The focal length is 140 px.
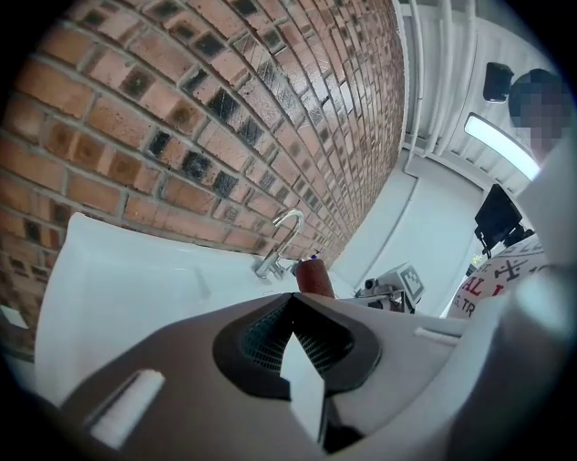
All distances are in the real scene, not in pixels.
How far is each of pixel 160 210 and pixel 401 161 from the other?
231.0cm

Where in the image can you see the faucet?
[283,240]

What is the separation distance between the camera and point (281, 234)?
0.538 metres

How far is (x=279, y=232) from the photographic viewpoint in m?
0.523

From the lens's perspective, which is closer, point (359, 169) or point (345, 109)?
point (345, 109)

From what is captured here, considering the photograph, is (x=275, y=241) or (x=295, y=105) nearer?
(x=295, y=105)

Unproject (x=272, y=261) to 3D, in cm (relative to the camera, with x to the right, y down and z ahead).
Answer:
(-5.5, 10.6, 45.2)

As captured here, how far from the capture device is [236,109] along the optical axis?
0.205 metres

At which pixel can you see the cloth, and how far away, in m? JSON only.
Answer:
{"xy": [314, 277], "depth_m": 0.196}

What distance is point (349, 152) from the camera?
1.821ft

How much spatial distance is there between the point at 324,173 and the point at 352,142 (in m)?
0.220

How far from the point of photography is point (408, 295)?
0.520 ft

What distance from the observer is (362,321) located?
0.200 ft

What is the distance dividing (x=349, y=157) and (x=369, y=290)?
592 mm

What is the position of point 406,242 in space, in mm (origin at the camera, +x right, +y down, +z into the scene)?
(1368, 145, 1313)

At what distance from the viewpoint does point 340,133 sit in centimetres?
43.8

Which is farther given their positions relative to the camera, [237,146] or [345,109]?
[345,109]

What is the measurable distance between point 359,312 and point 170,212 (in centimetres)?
33.3

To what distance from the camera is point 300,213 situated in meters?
0.386
